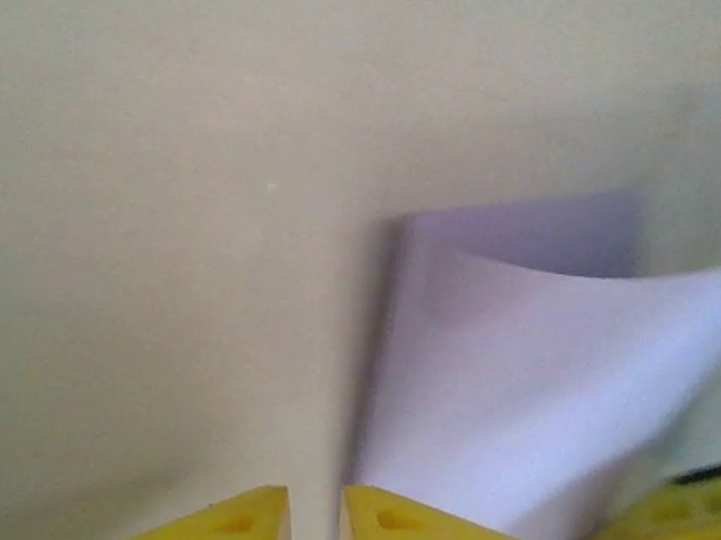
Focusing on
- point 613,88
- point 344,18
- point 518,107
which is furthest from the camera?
point 613,88

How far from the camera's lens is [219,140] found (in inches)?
3.59

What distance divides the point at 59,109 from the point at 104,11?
0.51 inches

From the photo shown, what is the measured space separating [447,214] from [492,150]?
16mm

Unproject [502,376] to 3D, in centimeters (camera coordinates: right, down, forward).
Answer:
(3.0, 2.3, 14.6)

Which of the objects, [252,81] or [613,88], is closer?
[252,81]

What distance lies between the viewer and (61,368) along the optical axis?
0.082 metres

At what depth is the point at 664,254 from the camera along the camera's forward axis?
0.612 feet

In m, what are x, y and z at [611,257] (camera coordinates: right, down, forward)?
(0.060, -0.003, 0.168)

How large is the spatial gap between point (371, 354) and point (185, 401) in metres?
0.036

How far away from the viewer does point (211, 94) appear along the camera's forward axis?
0.089 meters

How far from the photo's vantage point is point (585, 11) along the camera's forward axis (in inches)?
5.62

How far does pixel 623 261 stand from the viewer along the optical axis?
0.172m

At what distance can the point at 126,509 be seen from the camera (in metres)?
0.091

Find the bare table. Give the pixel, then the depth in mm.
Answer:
(95,200), 81 mm

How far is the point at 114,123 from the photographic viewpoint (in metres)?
0.081

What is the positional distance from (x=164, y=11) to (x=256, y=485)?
71 millimetres

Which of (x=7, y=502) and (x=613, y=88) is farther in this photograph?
(x=613, y=88)
